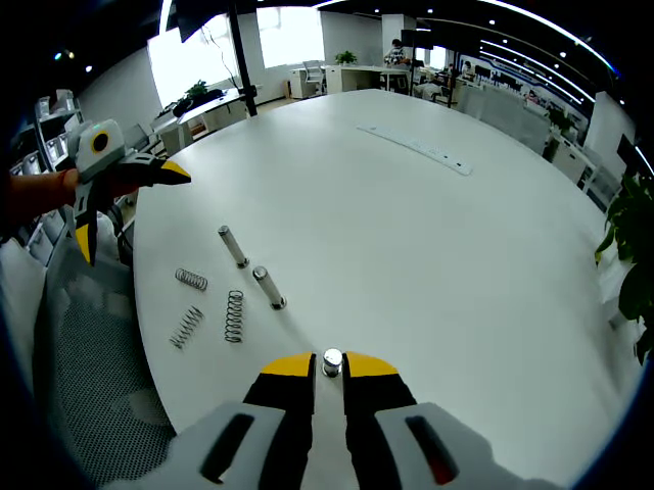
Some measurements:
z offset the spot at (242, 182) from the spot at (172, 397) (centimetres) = 22
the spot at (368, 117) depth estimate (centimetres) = 54
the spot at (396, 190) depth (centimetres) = 31
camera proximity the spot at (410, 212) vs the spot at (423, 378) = spot at (423, 378)
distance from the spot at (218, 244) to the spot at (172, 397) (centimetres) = 21
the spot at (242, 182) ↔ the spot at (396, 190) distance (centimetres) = 27
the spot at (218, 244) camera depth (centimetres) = 26
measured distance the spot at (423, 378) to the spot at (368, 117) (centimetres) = 64
